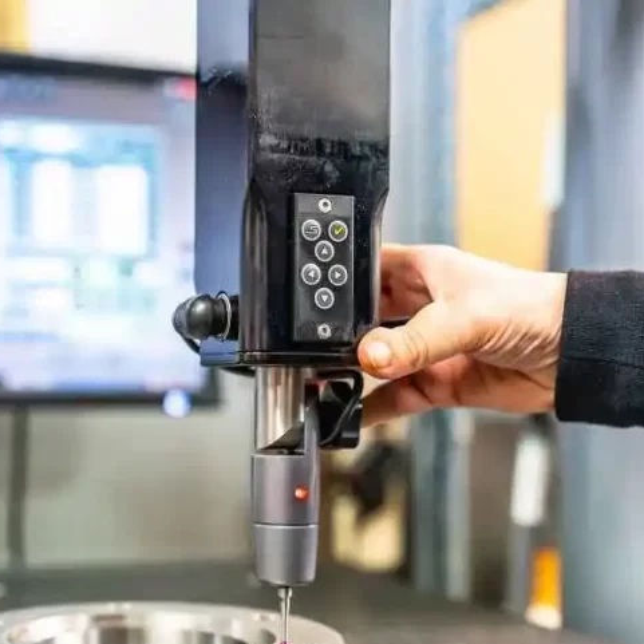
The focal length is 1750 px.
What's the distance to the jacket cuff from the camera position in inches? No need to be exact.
43
